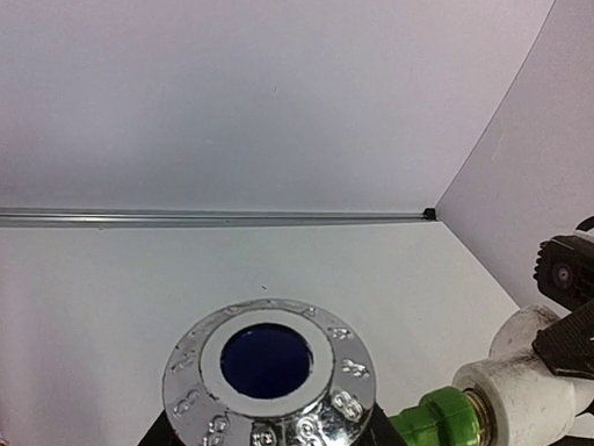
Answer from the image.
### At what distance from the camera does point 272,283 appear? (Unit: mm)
439

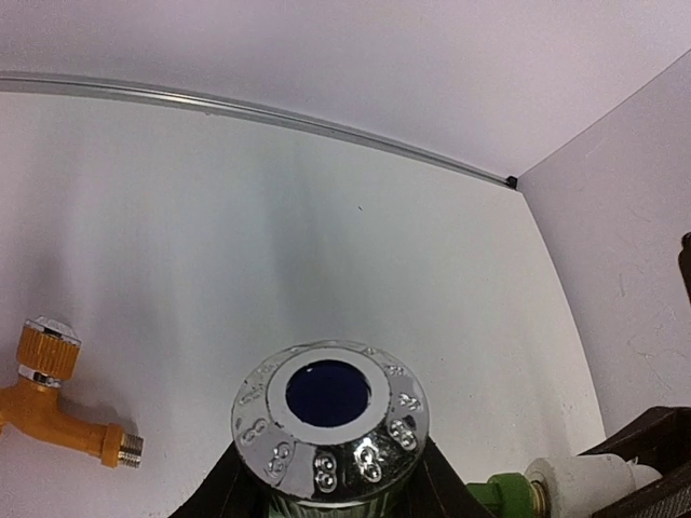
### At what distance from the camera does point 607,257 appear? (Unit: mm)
569

